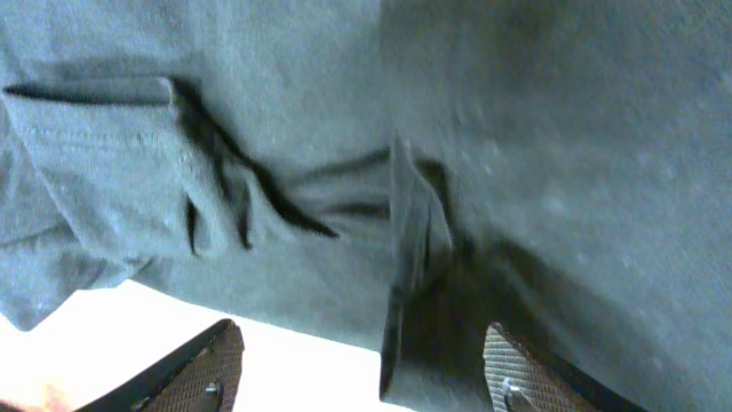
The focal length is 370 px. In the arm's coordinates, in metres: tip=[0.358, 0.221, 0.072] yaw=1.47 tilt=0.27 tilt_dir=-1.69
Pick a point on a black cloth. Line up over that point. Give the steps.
Black cloth: at (390, 173)
Spot straight below the gripper: (403, 232)
Gap right in the picture ≈ -0.007 m
Gap up in the picture ≈ 0.022 m
Picture right, in the arm's axes = (cos(yaw), sin(yaw)) = (cos(1.47), sin(1.47)) = (0.101, 0.995)
Picture up, in the arm's axes = (-sin(yaw), cos(yaw)) = (-0.995, 0.101)
Move = gap right × picture right + gap up × picture up = -0.007 × (0.101, 0.995) + 0.022 × (-0.995, 0.101) = (-0.023, -0.005) m
Target = tip + move = (0.358, 0.221) + (-0.023, -0.005) = (0.335, 0.216) m
Distance to move = √((-0.023)² + (-0.005)²) = 0.024 m
Lined up before moving (within 0.02 m)? 0.024 ≥ 0.02, so no
